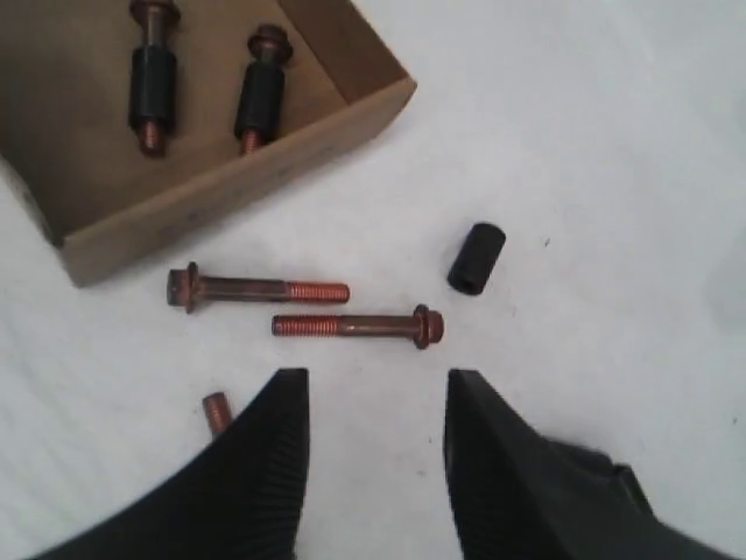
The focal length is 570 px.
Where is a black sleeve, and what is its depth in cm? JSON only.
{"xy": [477, 258], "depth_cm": 27.1}
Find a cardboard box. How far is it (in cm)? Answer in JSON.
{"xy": [234, 193], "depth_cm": 22.0}
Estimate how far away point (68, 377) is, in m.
0.209
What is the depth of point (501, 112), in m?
0.321
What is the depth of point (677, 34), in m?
0.399
